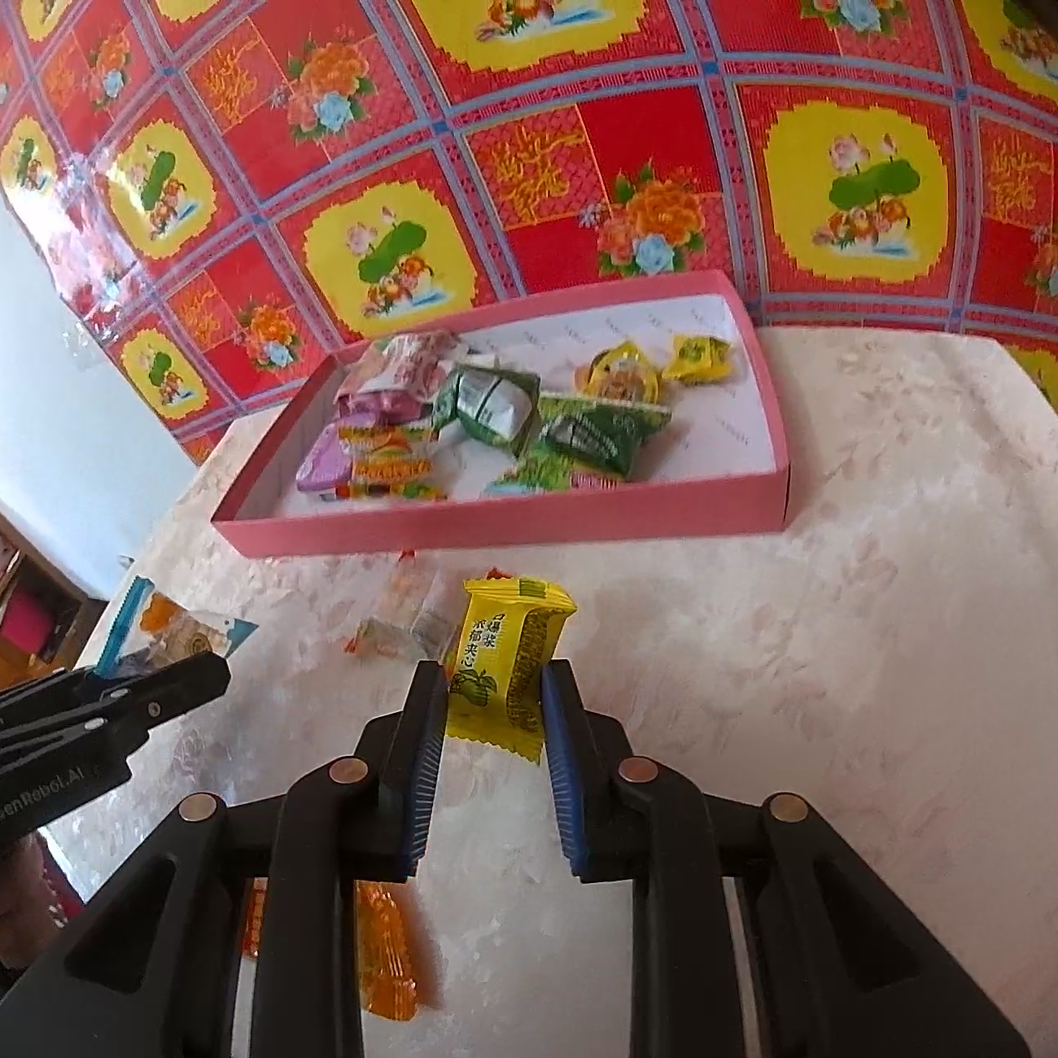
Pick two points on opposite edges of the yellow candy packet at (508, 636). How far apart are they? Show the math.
Physical size ~ 4.3 cm
Edges: (484, 743), (523, 577)
Apparent size = sqrt((523 - 484)**2 + (743 - 577)**2) = 171 px
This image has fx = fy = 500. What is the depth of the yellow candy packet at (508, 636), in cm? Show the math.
Distance = focal length * physical size / apparent size = 500 * 4.3 / 171 = 12.6 cm
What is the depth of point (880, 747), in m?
0.103
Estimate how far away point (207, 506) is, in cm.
33.3
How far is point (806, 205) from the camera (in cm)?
18.2
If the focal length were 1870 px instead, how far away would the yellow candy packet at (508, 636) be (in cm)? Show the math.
Distance = focal length * physical size / apparent size = 1870 * 4.3 / 171 = 47.0 cm
